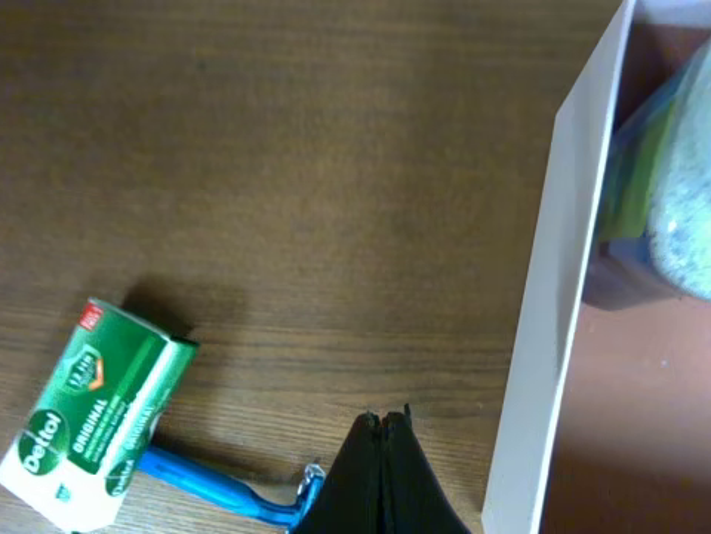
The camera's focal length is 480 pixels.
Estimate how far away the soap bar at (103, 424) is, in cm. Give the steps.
True span: about 5.2 cm
Endpoints: (40, 394), (147, 445)
Span in pixels = sqrt((147 - 40)^2 + (445 - 394)^2) = 119 px
Distance = focal length * true span / span in pixels = 480 * 5.2 / 119 = 21.0 cm
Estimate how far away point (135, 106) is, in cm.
25.9
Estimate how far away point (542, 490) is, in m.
0.126
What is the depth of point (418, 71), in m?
0.241
